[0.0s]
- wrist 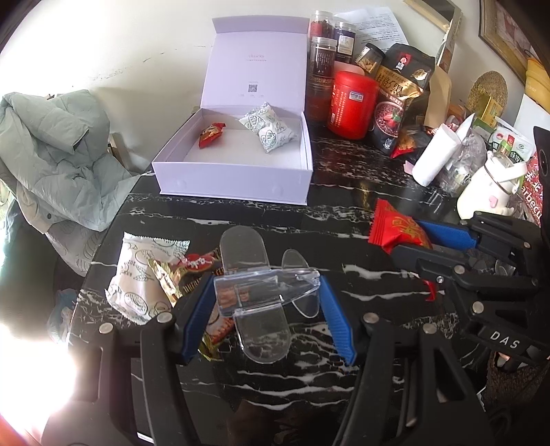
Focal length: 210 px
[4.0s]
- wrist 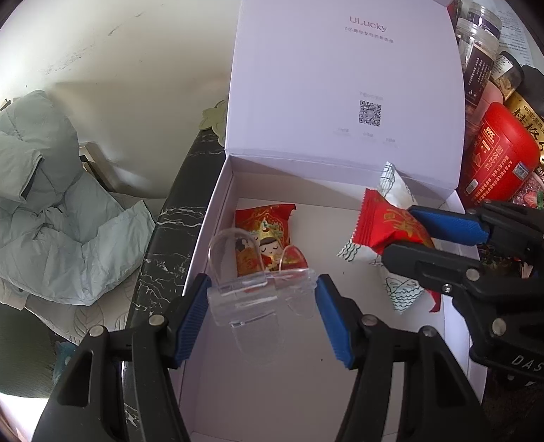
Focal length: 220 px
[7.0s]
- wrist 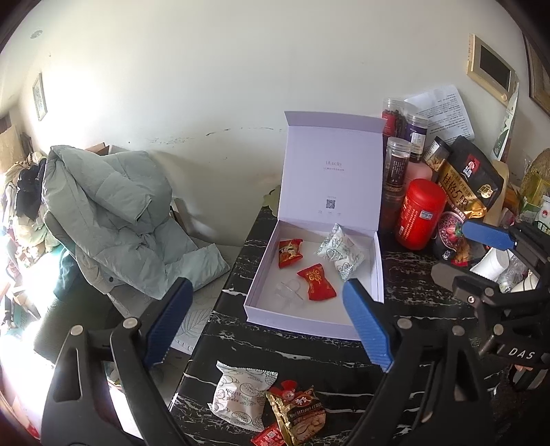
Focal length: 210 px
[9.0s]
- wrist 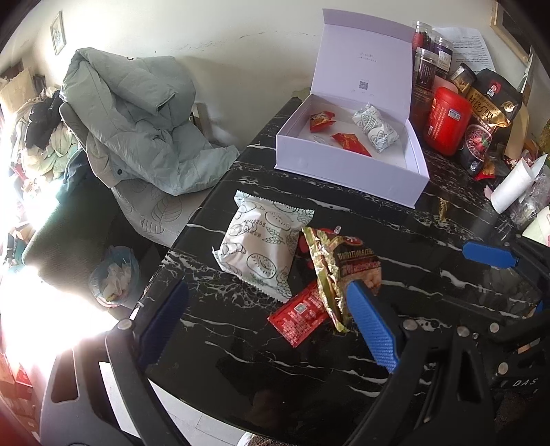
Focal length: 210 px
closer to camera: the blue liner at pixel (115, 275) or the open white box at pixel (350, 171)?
open white box
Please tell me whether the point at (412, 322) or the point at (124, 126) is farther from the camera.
point at (124, 126)
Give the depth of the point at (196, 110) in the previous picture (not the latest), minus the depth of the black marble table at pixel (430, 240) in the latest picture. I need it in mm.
376
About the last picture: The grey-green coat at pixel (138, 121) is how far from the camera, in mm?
558
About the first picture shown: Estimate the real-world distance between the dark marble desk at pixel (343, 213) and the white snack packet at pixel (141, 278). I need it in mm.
267
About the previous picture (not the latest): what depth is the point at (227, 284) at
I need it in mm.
415
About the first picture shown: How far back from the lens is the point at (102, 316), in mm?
169
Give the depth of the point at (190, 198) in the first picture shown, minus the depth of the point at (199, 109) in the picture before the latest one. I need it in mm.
-302
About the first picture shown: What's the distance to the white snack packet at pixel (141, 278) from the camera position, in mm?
165
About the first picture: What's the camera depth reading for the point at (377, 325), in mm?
68
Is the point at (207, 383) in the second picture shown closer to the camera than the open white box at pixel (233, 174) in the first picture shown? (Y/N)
Y
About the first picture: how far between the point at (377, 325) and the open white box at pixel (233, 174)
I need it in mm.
239
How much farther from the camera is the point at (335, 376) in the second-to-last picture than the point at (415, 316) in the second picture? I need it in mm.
102
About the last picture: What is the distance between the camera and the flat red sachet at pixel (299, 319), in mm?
176
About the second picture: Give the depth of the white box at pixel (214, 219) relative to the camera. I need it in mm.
147
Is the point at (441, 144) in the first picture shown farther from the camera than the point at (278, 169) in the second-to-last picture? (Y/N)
N
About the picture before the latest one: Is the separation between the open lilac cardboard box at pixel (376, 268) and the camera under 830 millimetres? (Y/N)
Y
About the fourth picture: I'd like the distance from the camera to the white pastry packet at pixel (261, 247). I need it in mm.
192
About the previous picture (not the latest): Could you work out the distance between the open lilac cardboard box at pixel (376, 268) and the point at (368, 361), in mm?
184
